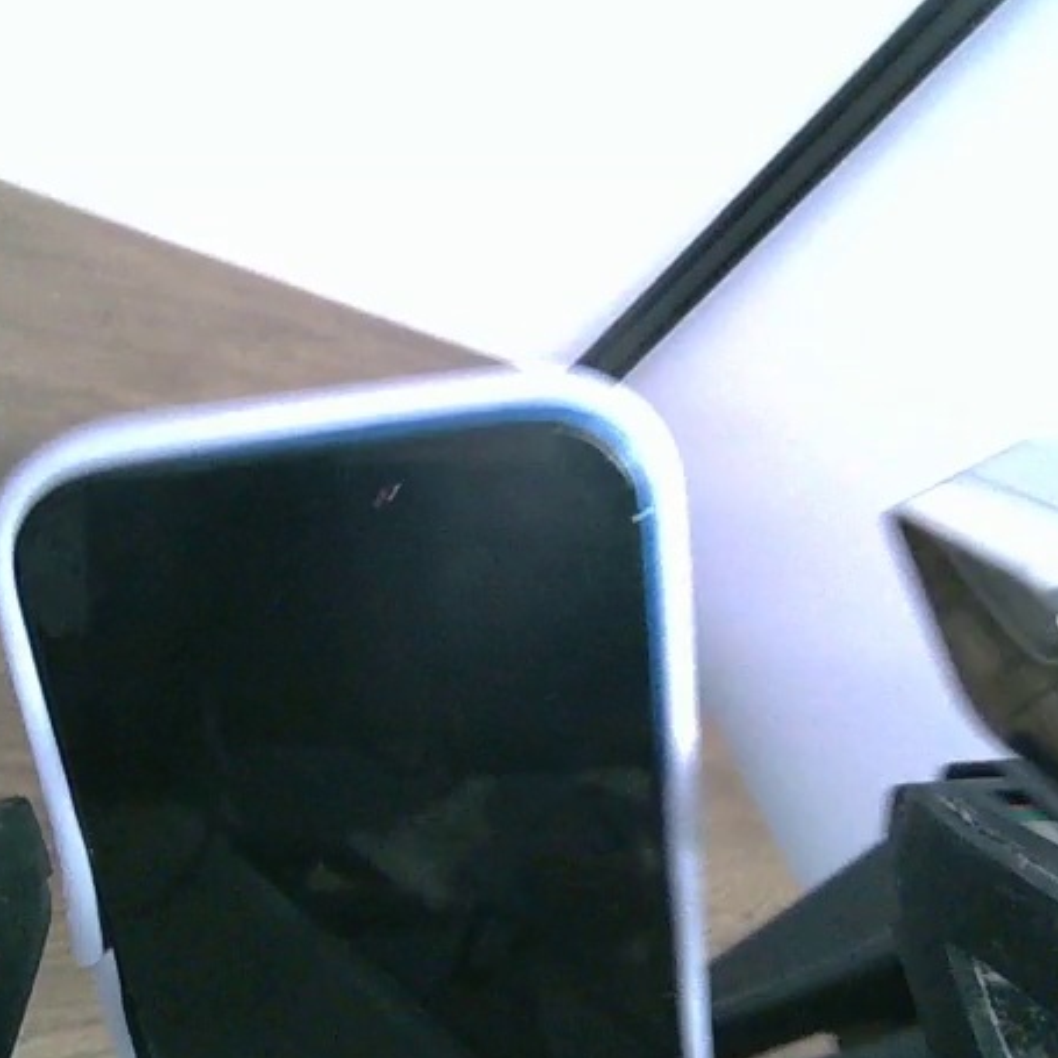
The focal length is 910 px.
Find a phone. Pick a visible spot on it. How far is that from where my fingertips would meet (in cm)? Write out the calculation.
Where the fingertips would meet: pixel (466, 853), depth ≈ 9.5 cm
Phone: pixel (349, 647), depth ≈ 10.1 cm
Forward = object depth - fingertip depth = 10.1 - 9.5 = 0.6 cm
Right of the fingertips ≈ -1.3 cm
Down from the fingertips ≈ -2.1 cm
Straight-line distance = √(forward² + right² + down²) = √(0.6² + (-1.3)² + (-2.1)²) = 2.5 cm
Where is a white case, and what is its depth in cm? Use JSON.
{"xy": [594, 403], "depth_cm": 9.1}
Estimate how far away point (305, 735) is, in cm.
10.4
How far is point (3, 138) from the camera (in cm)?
50.6
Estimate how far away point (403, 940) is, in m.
0.112
